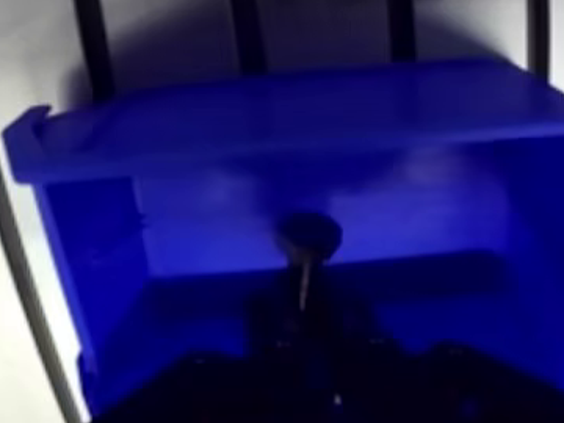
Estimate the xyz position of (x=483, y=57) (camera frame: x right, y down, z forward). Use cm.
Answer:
(6.9, -5.2, 19.2)

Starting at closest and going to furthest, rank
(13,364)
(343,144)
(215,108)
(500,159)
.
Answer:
(343,144) < (215,108) < (500,159) < (13,364)

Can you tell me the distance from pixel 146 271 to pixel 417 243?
0.332ft

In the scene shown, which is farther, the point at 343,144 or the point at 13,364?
the point at 13,364

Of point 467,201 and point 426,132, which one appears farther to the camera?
point 467,201

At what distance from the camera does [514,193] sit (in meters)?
0.203

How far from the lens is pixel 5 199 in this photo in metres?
0.213

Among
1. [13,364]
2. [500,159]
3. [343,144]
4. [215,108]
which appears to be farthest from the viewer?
[13,364]

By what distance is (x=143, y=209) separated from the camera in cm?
20.9

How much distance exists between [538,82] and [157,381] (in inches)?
5.18

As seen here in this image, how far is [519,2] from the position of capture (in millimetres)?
184

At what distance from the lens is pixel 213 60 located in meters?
0.190

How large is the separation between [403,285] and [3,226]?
15.6 centimetres

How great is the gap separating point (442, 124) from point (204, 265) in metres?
0.118

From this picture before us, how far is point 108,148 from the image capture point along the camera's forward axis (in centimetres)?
13.4

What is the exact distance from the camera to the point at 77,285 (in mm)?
185

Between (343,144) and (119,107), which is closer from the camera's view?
(343,144)

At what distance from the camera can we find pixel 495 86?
0.522 ft

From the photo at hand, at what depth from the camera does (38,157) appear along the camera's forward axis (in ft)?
0.436

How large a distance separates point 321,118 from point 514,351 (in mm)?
111

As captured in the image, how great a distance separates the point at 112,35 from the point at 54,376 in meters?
0.154

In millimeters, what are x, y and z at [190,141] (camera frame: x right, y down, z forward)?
(-20, -15, 132)

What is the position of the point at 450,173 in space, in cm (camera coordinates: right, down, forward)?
(6.0, -1.4, 20.8)
